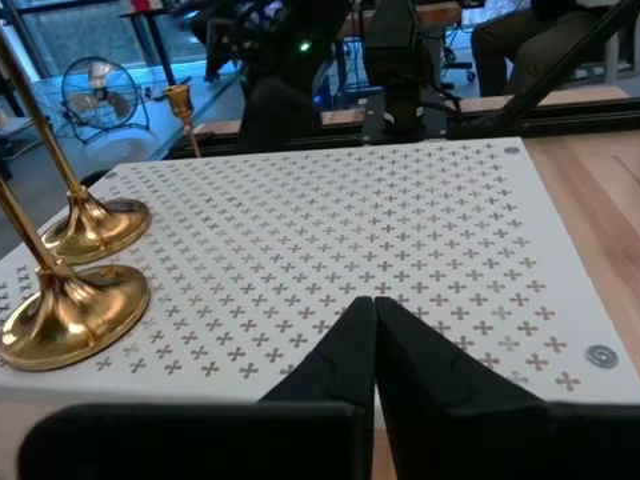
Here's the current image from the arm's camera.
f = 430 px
[request] Depth to the surface at [134, 95], please.
[reply] 375.6 cm.
[request] Tell me how far it is between the surface at [203, 226] and the surface at [87, 71].
[reply] 417.5 cm.
[request] what is distance of the surface at [260, 332] to the camera
[reply] 19.3 cm.
[request] For the surface at [435, 348] and the surface at [203, 226], whose distance to the camera is larger?
[reply] The surface at [203, 226].
[request] is the camera less than 480 cm away from the surface at [24, 152]
(yes/no)
[reply] Yes.
